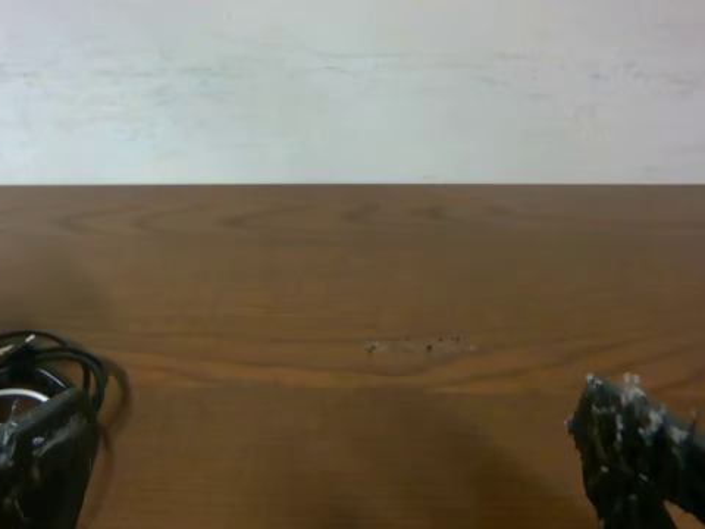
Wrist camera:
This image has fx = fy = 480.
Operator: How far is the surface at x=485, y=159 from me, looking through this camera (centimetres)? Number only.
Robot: 58.2
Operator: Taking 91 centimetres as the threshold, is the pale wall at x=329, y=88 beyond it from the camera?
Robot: No
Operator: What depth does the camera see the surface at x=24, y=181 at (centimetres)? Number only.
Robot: 60.0
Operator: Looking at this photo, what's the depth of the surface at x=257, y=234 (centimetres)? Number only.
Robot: 48.7
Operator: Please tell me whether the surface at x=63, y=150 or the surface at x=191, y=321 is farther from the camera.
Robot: surface at x=63, y=150
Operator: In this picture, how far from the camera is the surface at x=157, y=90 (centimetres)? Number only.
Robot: 54.2
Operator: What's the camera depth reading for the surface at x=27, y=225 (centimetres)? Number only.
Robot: 50.7
